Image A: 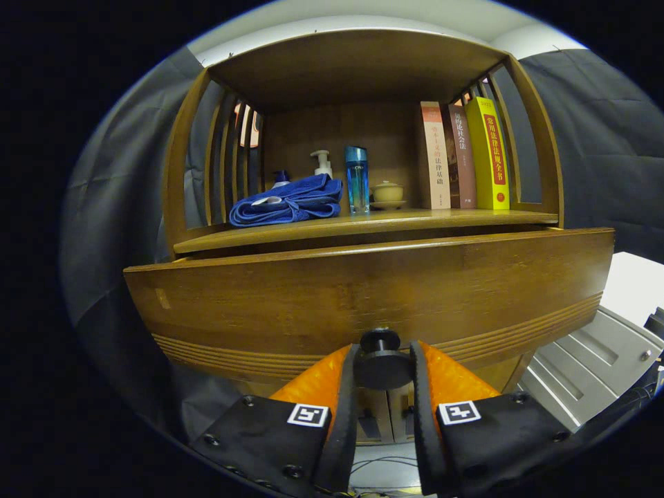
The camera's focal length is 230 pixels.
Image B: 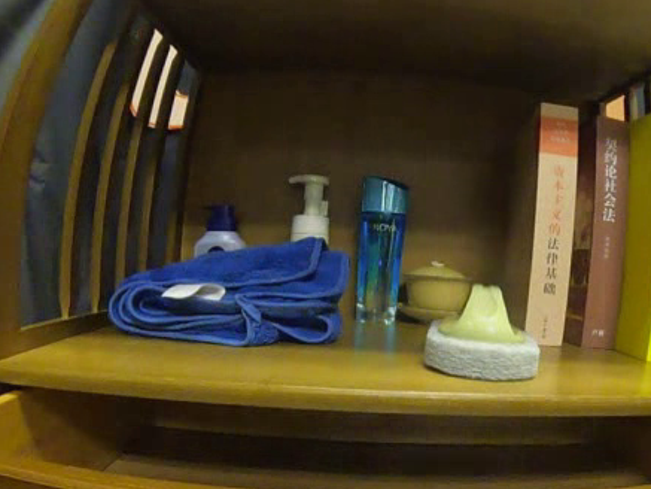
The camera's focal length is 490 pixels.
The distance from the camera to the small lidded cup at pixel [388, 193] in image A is 48.8 centimeters.
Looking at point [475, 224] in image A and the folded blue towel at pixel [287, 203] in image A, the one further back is the folded blue towel at pixel [287, 203] in image A.
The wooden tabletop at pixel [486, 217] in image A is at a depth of 21.5 centimeters.
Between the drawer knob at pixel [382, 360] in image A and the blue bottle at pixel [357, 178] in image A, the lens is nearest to the drawer knob.
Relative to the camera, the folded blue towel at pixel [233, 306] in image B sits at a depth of 36.3 centimeters.
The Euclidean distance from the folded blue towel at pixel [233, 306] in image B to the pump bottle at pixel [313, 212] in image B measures 25.2 centimeters.
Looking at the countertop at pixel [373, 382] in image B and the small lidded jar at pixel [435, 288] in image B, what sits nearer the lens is the countertop.
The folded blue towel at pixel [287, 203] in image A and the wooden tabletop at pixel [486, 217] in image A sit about 28.0 centimeters from each other.
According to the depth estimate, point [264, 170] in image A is 59.0 centimeters from the camera.
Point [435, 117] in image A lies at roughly 35.6 centimeters from the camera.
